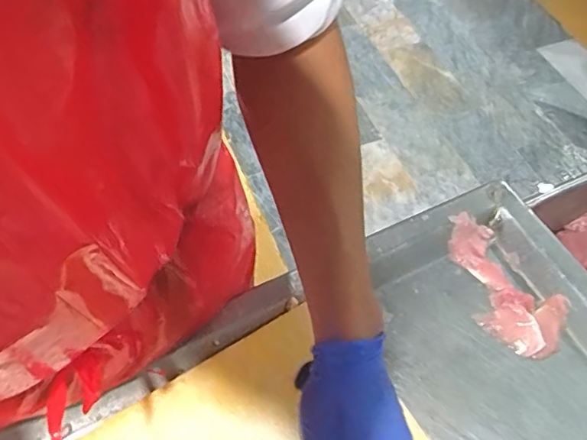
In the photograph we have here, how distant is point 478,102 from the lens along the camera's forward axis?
201.1 cm

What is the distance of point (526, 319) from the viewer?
0.54m

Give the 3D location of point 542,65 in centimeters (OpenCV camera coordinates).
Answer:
(104.6, -65.1, 222.1)

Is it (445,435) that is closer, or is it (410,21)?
(445,435)

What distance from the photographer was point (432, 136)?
1.94 m

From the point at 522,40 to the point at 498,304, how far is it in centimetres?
208.1

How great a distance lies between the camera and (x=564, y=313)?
54.1cm

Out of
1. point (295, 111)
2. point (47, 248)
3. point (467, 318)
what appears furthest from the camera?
point (467, 318)

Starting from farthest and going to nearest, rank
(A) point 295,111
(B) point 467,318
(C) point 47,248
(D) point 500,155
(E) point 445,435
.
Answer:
(D) point 500,155 → (B) point 467,318 → (E) point 445,435 → (A) point 295,111 → (C) point 47,248

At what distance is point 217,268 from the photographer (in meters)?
0.46

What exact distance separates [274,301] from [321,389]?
7.11 inches

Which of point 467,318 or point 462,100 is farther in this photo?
point 462,100

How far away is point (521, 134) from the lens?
1.99 meters

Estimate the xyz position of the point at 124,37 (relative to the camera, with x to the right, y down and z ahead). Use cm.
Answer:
(-6.2, -6.7, 19.5)

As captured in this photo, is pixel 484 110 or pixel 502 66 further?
pixel 502 66

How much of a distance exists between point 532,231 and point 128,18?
51.3cm

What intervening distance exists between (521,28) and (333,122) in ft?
7.63

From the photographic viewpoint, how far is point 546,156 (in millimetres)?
1941

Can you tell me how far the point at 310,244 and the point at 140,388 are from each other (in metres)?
0.24

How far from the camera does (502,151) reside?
6.157 ft

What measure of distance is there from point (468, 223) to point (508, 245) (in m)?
0.05

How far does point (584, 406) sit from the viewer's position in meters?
0.50

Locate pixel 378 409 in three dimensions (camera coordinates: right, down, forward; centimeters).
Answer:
(5.6, 12.5, 34.8)
